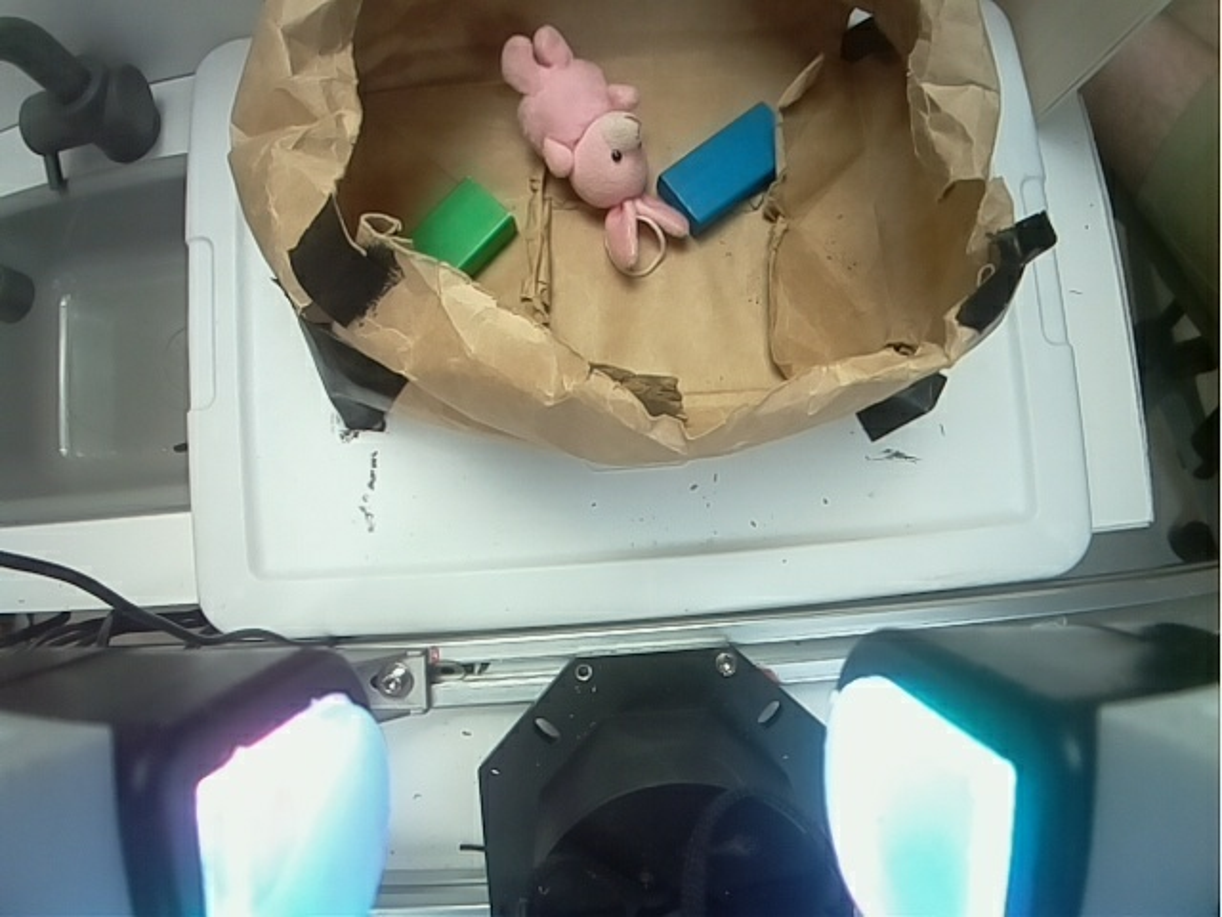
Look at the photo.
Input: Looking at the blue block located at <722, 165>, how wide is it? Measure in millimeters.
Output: Roughly 31 mm.
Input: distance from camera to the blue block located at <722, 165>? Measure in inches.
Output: It's roughly 10.7 in from the lens.
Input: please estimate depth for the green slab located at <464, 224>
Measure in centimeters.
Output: 27.0 cm or so.
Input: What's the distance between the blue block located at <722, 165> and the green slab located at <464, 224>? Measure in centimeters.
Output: They're about 11.6 cm apart.
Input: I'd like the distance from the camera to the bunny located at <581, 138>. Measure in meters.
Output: Roughly 0.258 m.
